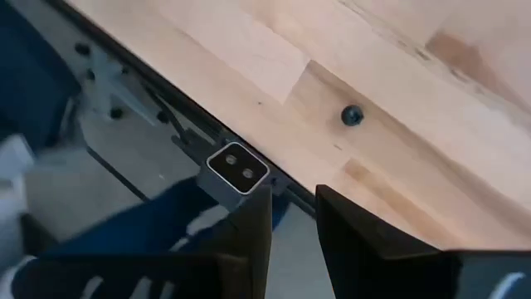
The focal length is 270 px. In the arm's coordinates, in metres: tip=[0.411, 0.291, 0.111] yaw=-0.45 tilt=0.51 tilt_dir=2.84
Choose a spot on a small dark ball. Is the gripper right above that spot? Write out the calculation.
Small dark ball: pixel (353, 113)
Where the gripper would land: (355, 123)
Gap right in the image ≈ -0.003 m
Gap up in the image ≈ 0.007 m
Image right, in the arm's axes = (cos(yaw), sin(yaw)) = (cos(-0.45), sin(-0.45)) = (0.900, -0.435)
Image up, in the arm's axes = (-sin(yaw), cos(yaw)) = (0.435, 0.900)
Move = gap right × image right + gap up × image up = -0.003 × (0.900, -0.435) + 0.007 × (0.435, 0.900) = (0.000, 0.008) m
Goal = tip + move = (0.411, 0.291) + (0.000, 0.008) = (0.411, 0.299) m
Distance to move = √(0.000² + 0.008²) = 0.008 m
Lined up (within 0.02 m)? 0.008 < 0.02, so yes
